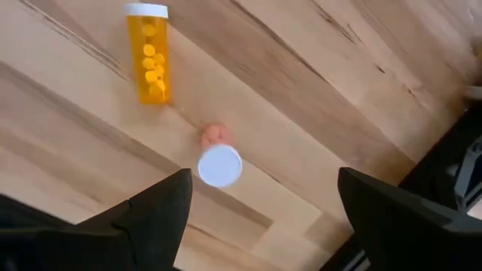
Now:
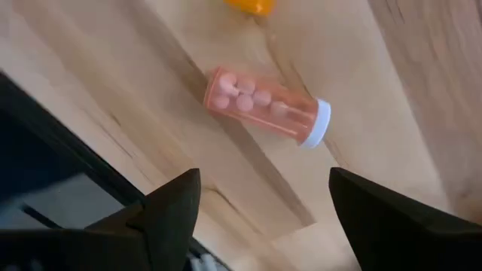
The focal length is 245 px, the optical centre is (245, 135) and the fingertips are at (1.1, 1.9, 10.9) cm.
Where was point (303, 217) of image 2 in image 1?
[263, 222]
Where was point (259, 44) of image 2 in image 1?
[176, 117]
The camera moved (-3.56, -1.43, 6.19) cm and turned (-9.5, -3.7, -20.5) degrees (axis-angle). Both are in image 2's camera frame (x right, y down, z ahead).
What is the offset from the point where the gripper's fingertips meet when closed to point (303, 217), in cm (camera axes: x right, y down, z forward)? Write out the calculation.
Same point in image 1: (263, 222)
Lens distortion: small
Without the rotation = (263, 222) rotated by (9.5, 3.7, 20.5) degrees = (254, 183)
Shift in x = 254 - 303 = -49 px
Pixels from centre = 254 - 245 = 9 px
Depth = (focal length · move right - pixels from centre · move ahead) / shift = (245 · (-3.56) - 9 · 6.19) / (-49) = (-872.2 - 55.71) / (-49) = -927.91 / (-49) = 18.9 cm
Right of the camera = (x - centre x) · depth / focal length = (303 - 245) · 18.9 / 245 = 4.5 cm
Down from the camera = (y - centre y) · depth / focal length = (217 - 135) · 18.9 / 245 = 6.3 cm
Offset = (right, down, depth) - fingertips = (4.5, 6.3, 18.9) - (1.1, 1.9, 10.9) = (3.4, 4.4, 8.0) cm
Between the fingers? no
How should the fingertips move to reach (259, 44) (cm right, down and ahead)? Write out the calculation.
Same point in image 1: (176, 117)
Lens distortion: small
Without the rotation = (176, 117) rotated by (9.5, 3.7, 20.5) degrees = (209, 56)
Shift in x = 209 - 259 = -50 px
Pixels from centre = 209 - 245 = -36 px
Depth = (focal length · move right - pixels from centre · move ahead) / shift = (245 · (-3.56) - (-36) · 6.19) / (-50) = (-872.2 - (-222.84)) / (-50) = -649.36 / (-50) = 13.0 cm
Right of the camera = (x - centre x) · depth / focal length = (259 - 245) · 13.0 / 245 = 0.7 cm
Down from the camera = (y - centre y) · depth / focal length = (44 - 135) · 13.0 / 245 = -4.8 cm
Offset = (right, down, depth) - fingertips = (0.7, -4.8, 13.0) - (1.1, 1.9, 10.9) = (-0.4, -6.7, 2.1) cm
Between the fingers? no
